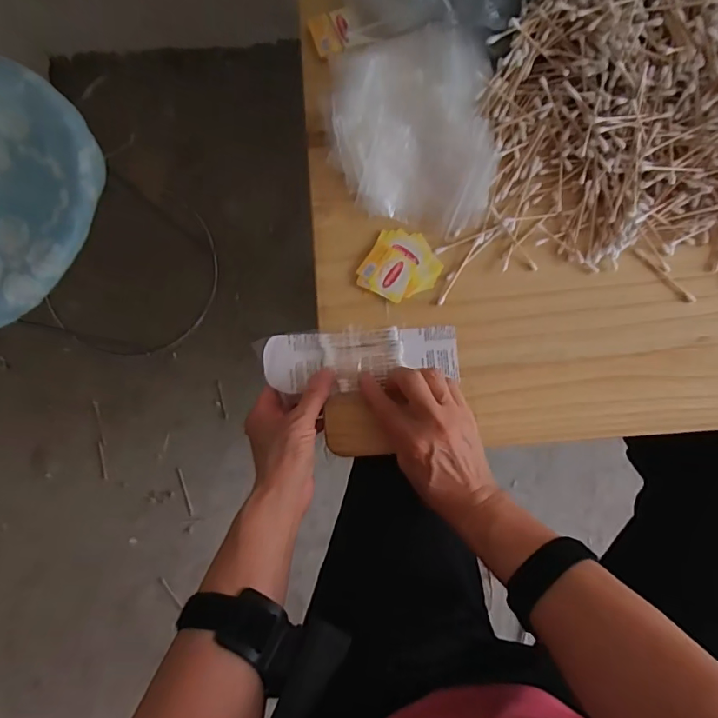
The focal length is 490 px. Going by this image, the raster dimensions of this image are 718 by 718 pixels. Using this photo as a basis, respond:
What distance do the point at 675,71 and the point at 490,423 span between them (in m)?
0.335

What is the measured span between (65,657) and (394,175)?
1.077m

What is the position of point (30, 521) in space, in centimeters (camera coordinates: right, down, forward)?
(-64.8, 32.0, 95.9)

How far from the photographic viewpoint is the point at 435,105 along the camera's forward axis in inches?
16.59

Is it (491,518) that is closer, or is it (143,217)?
(491,518)

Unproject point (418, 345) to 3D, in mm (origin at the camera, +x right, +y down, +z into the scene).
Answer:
(54, -12, 442)

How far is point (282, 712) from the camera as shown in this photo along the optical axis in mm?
302

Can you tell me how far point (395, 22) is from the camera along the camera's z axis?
0.420 m

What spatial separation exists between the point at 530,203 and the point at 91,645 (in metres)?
1.084

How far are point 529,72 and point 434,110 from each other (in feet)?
0.311

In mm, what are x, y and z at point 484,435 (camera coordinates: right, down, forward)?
(112, 68, 431)

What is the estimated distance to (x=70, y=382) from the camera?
929 millimetres

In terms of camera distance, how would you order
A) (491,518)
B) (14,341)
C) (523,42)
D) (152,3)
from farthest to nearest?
(14,341) > (152,3) > (523,42) > (491,518)

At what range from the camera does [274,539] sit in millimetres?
352

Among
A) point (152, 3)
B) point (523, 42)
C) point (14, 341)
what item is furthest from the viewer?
point (14, 341)

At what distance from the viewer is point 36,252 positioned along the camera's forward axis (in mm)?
529

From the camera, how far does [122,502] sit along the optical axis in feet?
3.047

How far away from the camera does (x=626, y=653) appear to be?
0.912ft

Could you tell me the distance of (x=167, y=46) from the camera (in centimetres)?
88.2

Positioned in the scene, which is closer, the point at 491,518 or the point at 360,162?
the point at 491,518

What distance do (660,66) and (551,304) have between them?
0.215m

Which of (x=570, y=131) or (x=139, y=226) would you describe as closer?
(x=570, y=131)

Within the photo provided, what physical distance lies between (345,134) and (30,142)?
0.364 metres
